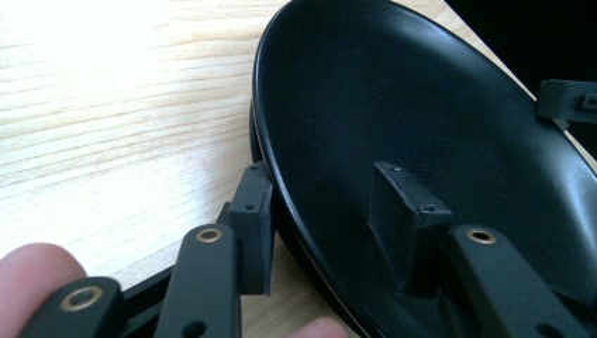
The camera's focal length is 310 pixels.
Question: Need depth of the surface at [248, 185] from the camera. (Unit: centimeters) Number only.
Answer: 8.4

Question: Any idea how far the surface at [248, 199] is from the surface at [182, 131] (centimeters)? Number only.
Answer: 8.7

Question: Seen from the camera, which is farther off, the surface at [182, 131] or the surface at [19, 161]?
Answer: surface at [182, 131]

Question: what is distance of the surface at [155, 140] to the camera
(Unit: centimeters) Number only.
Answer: 14.1

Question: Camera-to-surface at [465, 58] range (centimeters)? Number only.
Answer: 20.6

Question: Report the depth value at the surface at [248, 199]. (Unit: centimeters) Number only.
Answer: 7.7

